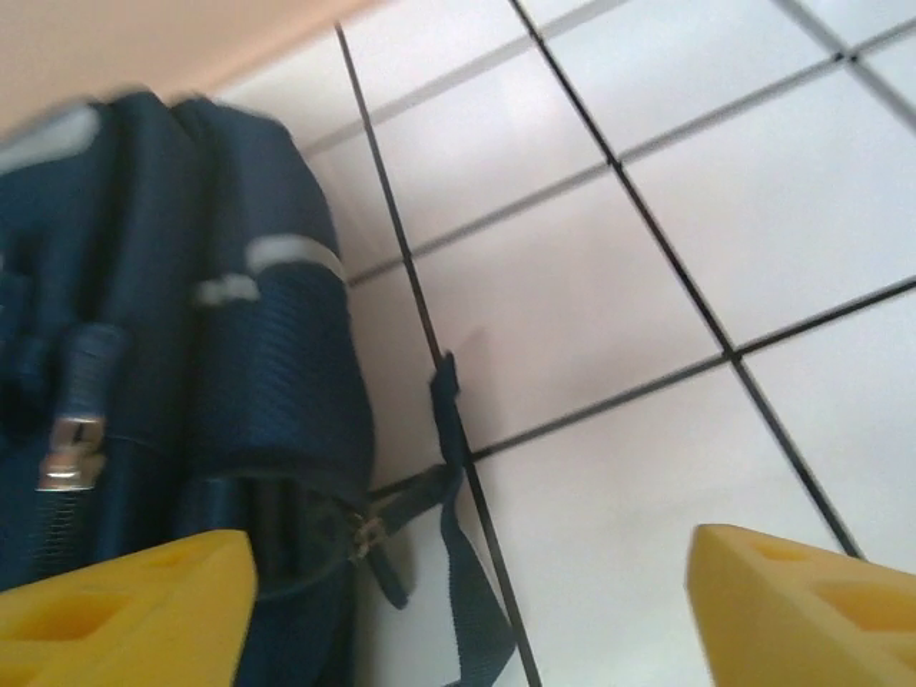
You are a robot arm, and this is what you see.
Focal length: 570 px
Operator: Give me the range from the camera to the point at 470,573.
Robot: Approximately 7.1 in
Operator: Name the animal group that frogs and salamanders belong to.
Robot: Frogs and salamanders are amphibians.
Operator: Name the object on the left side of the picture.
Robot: It is a dark blue fabric bag with zippers.
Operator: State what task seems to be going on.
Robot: Possibly handling or picking up a bag
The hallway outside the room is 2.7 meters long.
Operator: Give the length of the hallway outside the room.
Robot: 2.7 meters
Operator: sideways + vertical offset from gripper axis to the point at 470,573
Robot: Right by 0.1 in, then down by 2.8 in
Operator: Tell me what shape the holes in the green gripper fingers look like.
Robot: The gripper fingers are yellow, not green.
